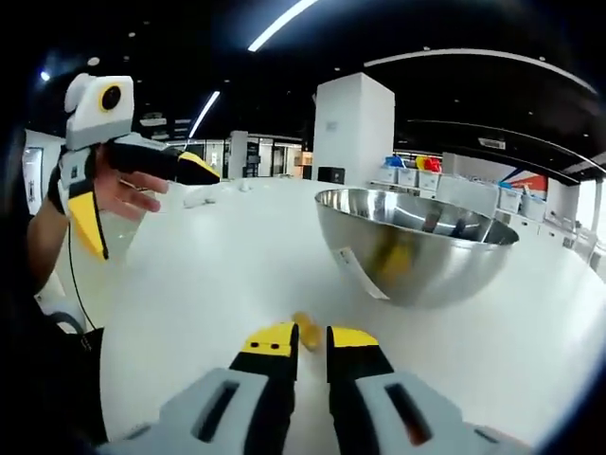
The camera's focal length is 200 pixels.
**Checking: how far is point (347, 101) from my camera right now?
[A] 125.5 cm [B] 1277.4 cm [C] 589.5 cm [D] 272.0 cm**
D

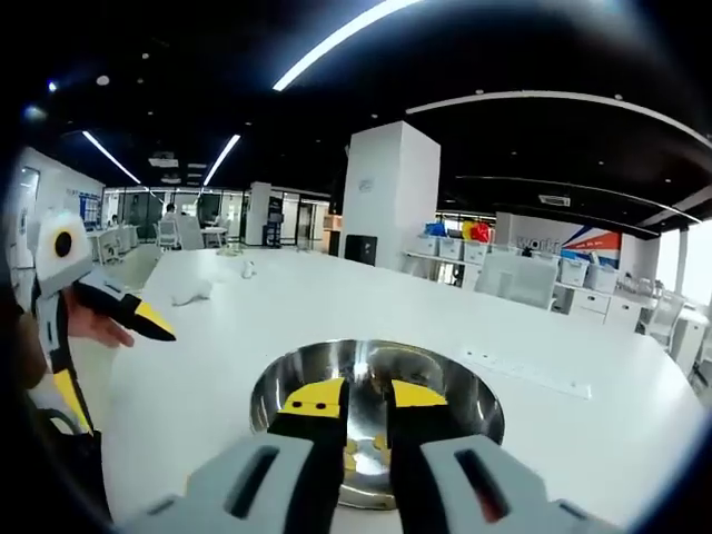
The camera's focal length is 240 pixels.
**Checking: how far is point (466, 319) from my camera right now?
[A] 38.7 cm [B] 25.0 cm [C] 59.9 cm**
C

